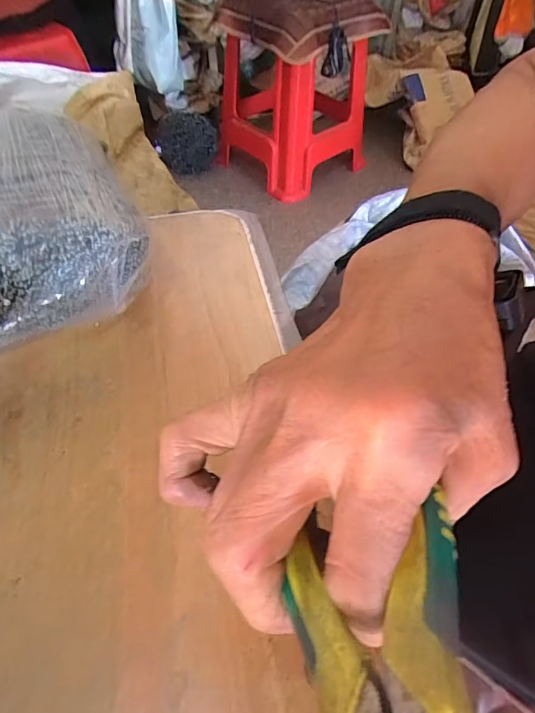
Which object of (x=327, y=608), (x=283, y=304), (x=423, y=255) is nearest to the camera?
(x=327, y=608)

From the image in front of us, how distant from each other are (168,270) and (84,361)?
3.80 inches

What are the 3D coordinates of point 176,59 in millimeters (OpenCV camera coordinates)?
(-338, -1104, 1652)

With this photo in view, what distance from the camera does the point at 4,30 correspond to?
1124 millimetres

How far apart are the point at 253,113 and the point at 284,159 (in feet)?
1.481

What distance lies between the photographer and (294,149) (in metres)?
1.470

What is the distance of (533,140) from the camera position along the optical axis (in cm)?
23.1

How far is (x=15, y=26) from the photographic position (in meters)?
1.123

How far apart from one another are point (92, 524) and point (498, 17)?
7.894 ft

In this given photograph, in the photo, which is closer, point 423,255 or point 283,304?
point 423,255

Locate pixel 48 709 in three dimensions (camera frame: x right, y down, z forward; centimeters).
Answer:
(-8.7, 14.1, 17.7)

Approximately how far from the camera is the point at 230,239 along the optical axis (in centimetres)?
36.2

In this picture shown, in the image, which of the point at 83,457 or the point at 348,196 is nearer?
the point at 83,457

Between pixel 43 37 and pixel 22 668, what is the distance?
142.3 centimetres

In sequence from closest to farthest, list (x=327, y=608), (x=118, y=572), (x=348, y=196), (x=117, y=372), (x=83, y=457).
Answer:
(x=327, y=608), (x=118, y=572), (x=83, y=457), (x=117, y=372), (x=348, y=196)

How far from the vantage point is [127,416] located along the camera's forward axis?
25.8 centimetres

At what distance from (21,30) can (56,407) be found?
4.339 feet

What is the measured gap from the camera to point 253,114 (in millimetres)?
1782

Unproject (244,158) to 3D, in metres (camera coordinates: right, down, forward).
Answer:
(-0.082, -0.701, 1.572)

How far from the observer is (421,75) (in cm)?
161.3

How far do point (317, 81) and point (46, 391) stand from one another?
1.869m

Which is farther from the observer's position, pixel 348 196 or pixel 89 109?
pixel 348 196

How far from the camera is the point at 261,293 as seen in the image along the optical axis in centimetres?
32.5
